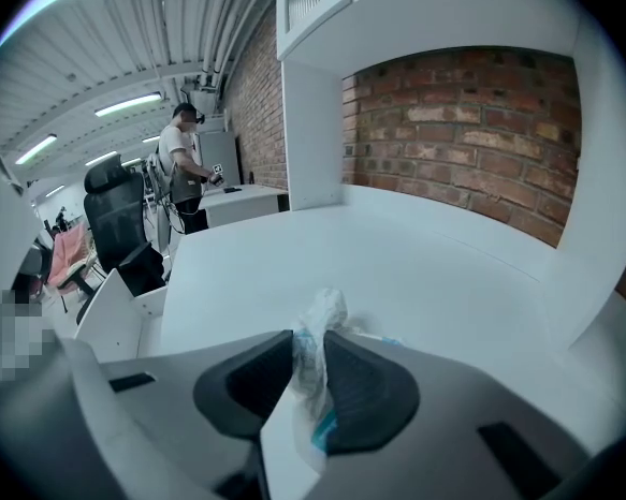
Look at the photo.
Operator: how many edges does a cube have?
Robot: twelve edges
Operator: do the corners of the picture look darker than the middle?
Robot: yes, the corners fade to black like a fisheye lens view.
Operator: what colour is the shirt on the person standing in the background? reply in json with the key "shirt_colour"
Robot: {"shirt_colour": "white"}
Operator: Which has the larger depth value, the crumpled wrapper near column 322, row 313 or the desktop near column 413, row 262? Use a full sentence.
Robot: Of the crumpled wrapper near column 322, row 313 and the desktop near column 413, row 262, the more distant from the viewpoint is the desktop.
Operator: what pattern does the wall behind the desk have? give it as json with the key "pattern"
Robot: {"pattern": "brick"}
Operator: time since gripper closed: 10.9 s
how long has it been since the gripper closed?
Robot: it's been 10.9 s since the gripper closed.
